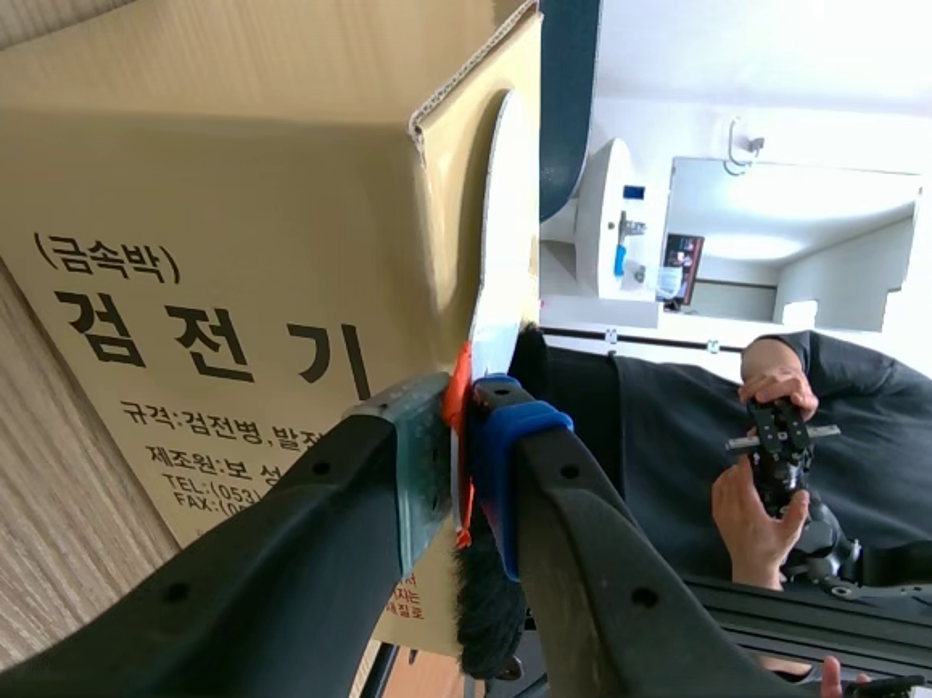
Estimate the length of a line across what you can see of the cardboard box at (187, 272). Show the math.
True size: about 10.0 cm
Edges: (13, 272), (478, 272)
Apparent size = 478 - 13 = 465 px
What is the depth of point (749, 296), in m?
2.711
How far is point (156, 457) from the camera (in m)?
0.169
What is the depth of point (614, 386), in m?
0.937
